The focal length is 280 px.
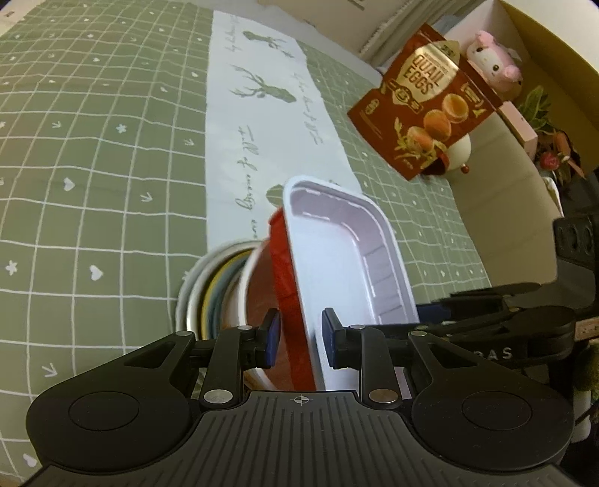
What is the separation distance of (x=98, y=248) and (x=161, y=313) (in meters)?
0.092

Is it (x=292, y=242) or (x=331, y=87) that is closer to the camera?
(x=292, y=242)

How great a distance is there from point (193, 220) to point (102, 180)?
4.80 inches

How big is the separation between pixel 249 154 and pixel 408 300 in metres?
0.314

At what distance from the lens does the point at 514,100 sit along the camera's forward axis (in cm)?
98.7

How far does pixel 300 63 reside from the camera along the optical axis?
680 mm

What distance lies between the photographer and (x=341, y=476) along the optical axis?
0.124 feet

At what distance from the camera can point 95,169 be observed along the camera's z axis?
250 mm

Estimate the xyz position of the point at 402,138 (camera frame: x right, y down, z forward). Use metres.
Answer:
(0.256, -0.276, 0.640)

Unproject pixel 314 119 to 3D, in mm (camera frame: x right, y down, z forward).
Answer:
(30, -277, 564)

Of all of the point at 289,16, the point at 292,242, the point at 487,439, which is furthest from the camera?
the point at 289,16

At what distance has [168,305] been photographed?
247 millimetres

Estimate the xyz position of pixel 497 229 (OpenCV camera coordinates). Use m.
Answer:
(0.633, -0.059, 0.746)

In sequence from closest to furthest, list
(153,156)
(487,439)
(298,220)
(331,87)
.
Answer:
(487,439) < (298,220) < (153,156) < (331,87)

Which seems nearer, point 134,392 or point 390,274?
point 134,392

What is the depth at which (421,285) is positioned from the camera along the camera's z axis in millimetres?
510

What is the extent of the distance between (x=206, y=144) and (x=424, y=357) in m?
0.380

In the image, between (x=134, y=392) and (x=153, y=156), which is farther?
(x=153, y=156)

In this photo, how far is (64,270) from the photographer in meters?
0.194

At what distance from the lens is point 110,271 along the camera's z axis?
0.735 ft

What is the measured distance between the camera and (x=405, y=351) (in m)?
0.088

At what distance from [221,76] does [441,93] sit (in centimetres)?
51.1

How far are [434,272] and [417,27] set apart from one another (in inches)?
79.83
